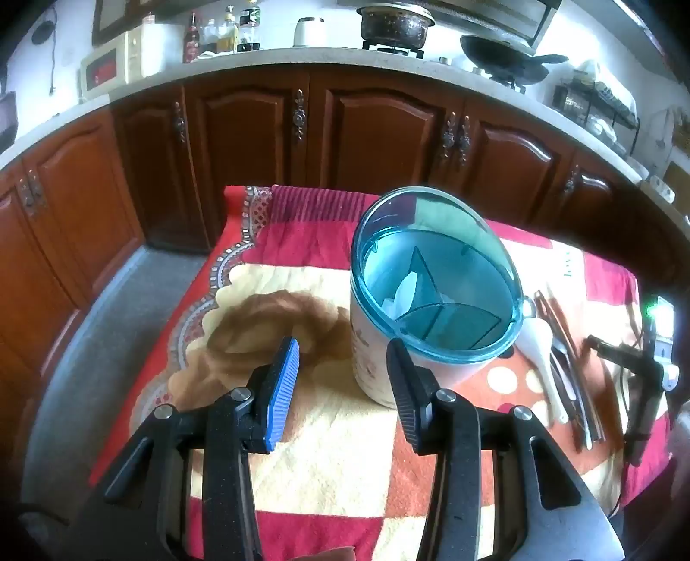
What distance separates the spot at (226, 324) from the spot at (237, 395) (centimetres)? Roughly is fine. About 20 cm apart.
What's the distance between the spot at (539, 228) and the spot at (349, 331) (centimetres)? Roughly is fine. My estimate is 83 cm.
Of the spot at (339, 407) and the spot at (226, 324), which lies nearer to the camera? It looks like the spot at (339, 407) is nearer.
Who is nearer to the camera, the spot at (539, 228) or the spot at (349, 331)? The spot at (349, 331) is the nearer one.
Which lies at a shorter distance from the camera: the spot at (376, 92) or the spot at (149, 360)? Pretty sure it's the spot at (149, 360).
What's the range from the camera to the spot at (237, 395) (centimetres)? Roughly is fine. About 8 cm.
Straight-line distance, the spot at (376, 92) to the spot at (339, 407) (centimetres)? Roughly is fine. My estimate is 67 cm.
